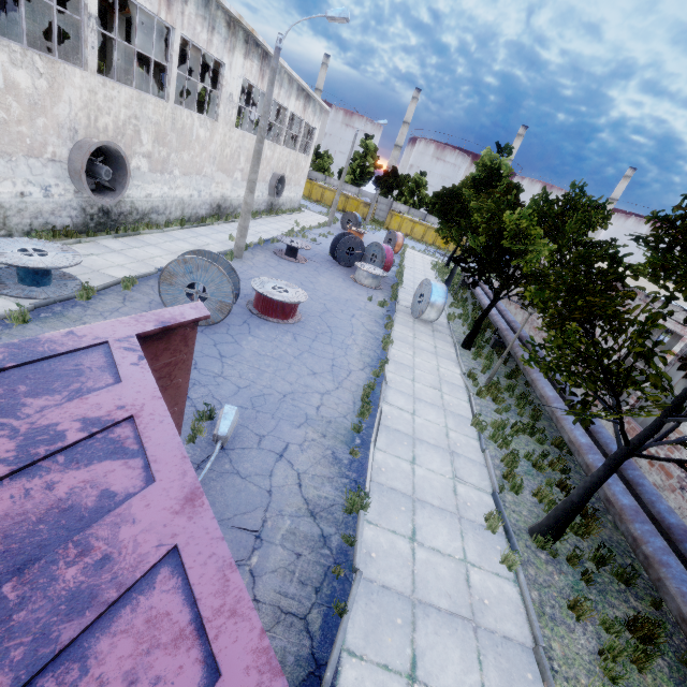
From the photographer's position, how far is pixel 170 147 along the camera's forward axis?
16031 mm

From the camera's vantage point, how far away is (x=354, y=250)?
2209 centimetres

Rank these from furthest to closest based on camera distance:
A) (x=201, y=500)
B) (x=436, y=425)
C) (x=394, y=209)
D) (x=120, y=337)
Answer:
(x=394, y=209)
(x=436, y=425)
(x=120, y=337)
(x=201, y=500)

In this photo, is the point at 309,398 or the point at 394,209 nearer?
the point at 309,398

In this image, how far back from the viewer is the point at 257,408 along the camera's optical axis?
313 inches

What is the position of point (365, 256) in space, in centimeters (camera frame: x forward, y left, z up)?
(2316, -148, 590)

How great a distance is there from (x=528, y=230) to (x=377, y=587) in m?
12.5

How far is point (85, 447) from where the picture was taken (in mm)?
2369

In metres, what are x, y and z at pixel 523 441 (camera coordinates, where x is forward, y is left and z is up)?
(10.55, -5.52, -3.02)

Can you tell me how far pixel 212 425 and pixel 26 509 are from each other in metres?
5.12

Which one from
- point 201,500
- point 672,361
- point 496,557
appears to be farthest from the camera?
point 672,361

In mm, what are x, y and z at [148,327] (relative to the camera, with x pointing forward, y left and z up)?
(3783, 2146, 171)

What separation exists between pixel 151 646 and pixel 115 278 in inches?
474

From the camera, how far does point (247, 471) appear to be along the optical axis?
20.9ft

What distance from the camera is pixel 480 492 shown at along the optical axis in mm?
7953

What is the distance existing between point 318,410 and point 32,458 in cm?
667

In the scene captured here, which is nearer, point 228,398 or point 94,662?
point 94,662

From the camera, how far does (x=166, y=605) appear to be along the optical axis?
1.76 m

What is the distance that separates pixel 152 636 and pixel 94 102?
16038 millimetres

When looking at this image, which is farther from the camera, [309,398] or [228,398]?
[309,398]

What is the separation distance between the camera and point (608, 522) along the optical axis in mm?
8508

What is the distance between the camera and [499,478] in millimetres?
8625

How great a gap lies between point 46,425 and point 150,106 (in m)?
16.7
